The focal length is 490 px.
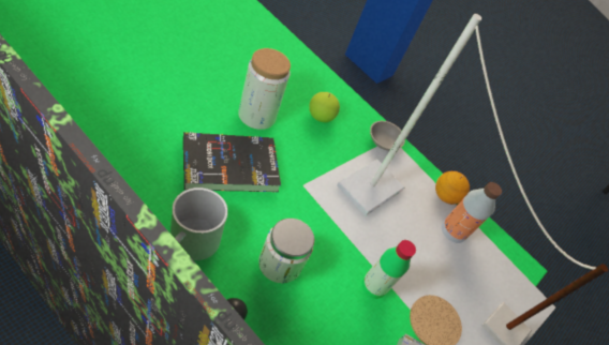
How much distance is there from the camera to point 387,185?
1009 millimetres

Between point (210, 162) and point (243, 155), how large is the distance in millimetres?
65

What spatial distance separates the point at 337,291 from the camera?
848 millimetres

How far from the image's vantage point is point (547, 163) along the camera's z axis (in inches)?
88.63

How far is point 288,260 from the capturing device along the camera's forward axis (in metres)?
0.769

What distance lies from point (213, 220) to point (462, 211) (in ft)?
1.529

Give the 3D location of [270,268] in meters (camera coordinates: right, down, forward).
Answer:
(-0.055, 0.156, 0.799)

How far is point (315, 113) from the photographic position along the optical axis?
105.7 cm

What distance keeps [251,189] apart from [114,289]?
0.327m

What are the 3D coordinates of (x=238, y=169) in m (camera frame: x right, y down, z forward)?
(-0.122, -0.005, 0.926)

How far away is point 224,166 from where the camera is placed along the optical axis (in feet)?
3.027

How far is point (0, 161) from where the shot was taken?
82.0 cm

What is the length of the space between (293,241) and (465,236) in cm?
39.1

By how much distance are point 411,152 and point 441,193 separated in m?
0.139

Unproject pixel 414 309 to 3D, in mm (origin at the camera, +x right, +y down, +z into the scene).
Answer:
(197, 245, 860)

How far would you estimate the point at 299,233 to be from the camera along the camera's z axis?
2.576ft

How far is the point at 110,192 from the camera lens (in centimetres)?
48.5
